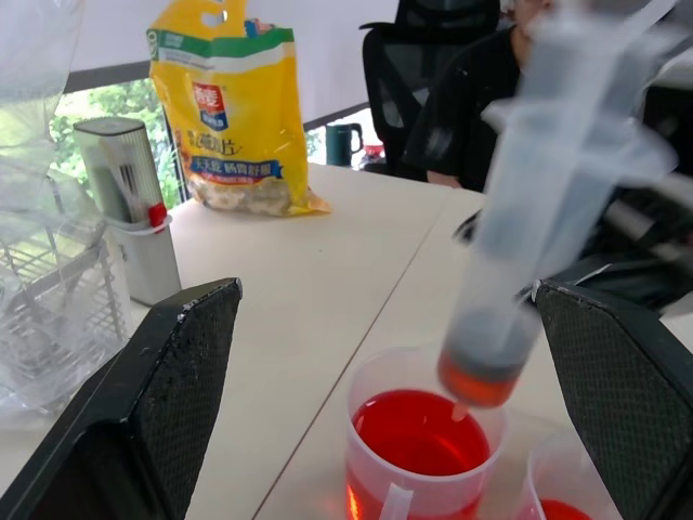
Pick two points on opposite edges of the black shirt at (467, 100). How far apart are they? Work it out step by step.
True size ≈ 30.7 cm
Endpoints: (443, 173), (488, 37)
Size in pixels = √((488 − 443)² + (173 − 37)²) = 143 px
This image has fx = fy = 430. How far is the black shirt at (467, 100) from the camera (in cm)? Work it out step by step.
Depth = focal length × true size ÷ size in pixels = 430 × 30.7 ÷ 143 = 92.3 cm
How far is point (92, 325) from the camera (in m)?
0.297
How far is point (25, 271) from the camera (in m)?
0.250
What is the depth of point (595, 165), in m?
0.119
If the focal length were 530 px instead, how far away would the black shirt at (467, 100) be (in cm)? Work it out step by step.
Depth = focal length × true size ÷ size in pixels = 530 × 30.7 ÷ 143 = 113.8 cm
